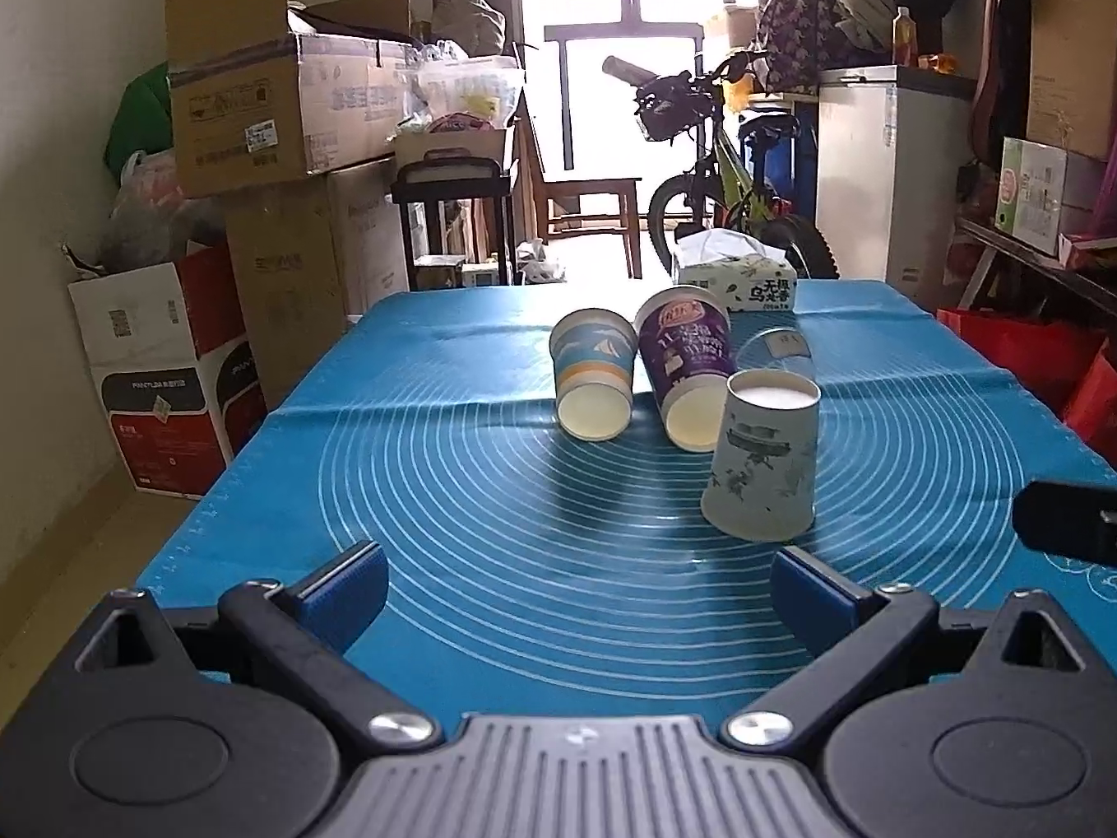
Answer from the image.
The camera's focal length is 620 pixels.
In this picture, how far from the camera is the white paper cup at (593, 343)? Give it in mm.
426 millimeters
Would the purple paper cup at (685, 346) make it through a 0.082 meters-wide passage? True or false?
True
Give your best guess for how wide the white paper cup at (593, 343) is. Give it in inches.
2.1 inches
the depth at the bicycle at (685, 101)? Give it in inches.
60.4 inches
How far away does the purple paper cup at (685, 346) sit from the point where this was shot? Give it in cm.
41.0 centimeters
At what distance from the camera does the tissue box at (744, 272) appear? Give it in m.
0.626 meters
